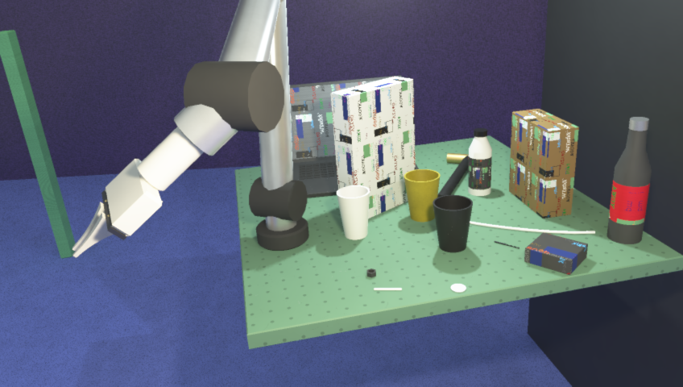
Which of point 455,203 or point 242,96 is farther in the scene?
point 455,203

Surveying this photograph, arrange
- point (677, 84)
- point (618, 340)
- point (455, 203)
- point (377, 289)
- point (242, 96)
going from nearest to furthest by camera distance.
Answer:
point (242, 96), point (377, 289), point (455, 203), point (677, 84), point (618, 340)

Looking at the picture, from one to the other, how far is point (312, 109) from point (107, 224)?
993 millimetres

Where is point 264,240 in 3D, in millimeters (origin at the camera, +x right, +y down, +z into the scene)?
(-153, 94, 1130)

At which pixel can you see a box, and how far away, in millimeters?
(375, 139), 1194 millimeters

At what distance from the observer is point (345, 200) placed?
3.651 feet

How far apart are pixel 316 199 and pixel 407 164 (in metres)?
0.240

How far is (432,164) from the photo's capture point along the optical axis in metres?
1.529

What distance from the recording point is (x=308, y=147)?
158.9 cm

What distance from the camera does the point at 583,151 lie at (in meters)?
1.552

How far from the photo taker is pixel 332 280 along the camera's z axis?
101.4 centimetres

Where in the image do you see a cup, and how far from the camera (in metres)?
(421, 193), 1.171 metres

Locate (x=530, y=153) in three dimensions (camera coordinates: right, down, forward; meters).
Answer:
(0.396, -0.084, 1.192)

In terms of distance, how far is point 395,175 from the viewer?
126.0 cm

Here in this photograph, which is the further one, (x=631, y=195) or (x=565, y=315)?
(x=565, y=315)

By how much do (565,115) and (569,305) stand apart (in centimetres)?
57.9

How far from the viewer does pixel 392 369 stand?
1926mm

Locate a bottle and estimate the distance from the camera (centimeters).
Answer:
[631, 187], 101.3 centimeters

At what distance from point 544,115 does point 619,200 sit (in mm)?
256

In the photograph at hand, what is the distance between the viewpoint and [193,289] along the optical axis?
2.503 metres
